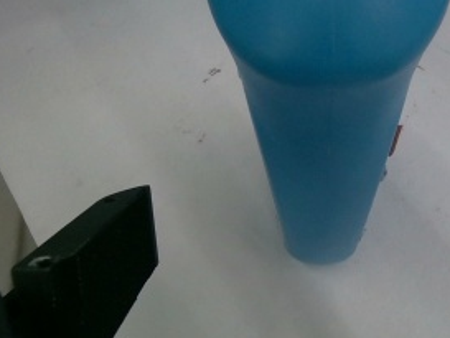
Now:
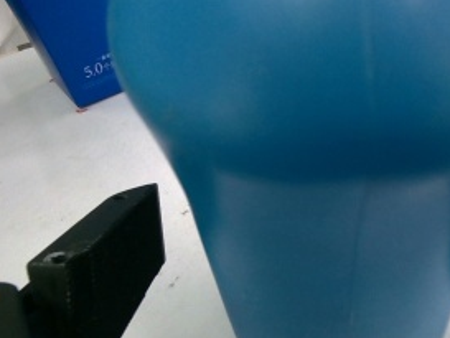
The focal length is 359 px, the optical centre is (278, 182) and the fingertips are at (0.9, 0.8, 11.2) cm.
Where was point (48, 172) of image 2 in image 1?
[75, 38]
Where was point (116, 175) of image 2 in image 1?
[139, 44]
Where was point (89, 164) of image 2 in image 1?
[112, 31]
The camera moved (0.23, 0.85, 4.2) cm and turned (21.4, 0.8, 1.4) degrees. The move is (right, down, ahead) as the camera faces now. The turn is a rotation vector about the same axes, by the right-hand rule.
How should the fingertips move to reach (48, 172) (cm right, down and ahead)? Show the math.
Match in image 1: (75, 38)
Lens distortion: small
Corrected for the turn = (75, 38) rotated by (-21.4, -0.8, -1.4) degrees = (81, 183)
Disparity in x = 81 - 48 = 33 px
Pixels from centre = 81 - 278 = -197 px
Depth = (focal length × move right - pixels from centre × move ahead) / disparity = (359 × 0.23 - (-197) × 4.2) / 33 = (82.57 - (-827.4)) / 33 = 909.97 / 33 = 27.6 cm
Right of the camera ≈ -17.9 cm
Down from the camera ≈ -0.8 cm
From the fingertips = (right, down, depth) - fingertips = (-17.9, -0.8, 27.6) - (0.9, 0.8, 11.2) = (-18.8, -1.6, 16.4) cm
Is that point where the fingertips would close? no
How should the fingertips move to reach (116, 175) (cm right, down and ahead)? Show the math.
Match in image 1: (139, 44)
Lens distortion: small
Corrected for the turn = (139, 44) rotated by (-21.4, -0.8, -1.4) degrees = (141, 187)
Disparity in x = 141 - 116 = 25 px
Pixels from centre = 141 - 278 = -137 px
Depth = (focal length × move right - pixels from centre × move ahead) / disparity = (359 × 0.23 - (-137) × 4.2) / 25 = (82.57 - (-575.4)) / 25 = 657.97 / 25 = 26.3 cm
Right of the camera = (x - centre x) × depth / focal length = (116 - 278) × 26.3 / 359 = -11.9 cm
Down from the camera = (y - centre y) × depth / focal length = (175 - 182) × 26.3 / 359 = -0.5 cm
From the fingertips = (right, down, depth) - fingertips = (-11.9, -0.5, 26.3) - (0.9, 0.8, 11.2) = (-12.8, -1.3, 15.1) cm
Is that point where the fingertips would close? no
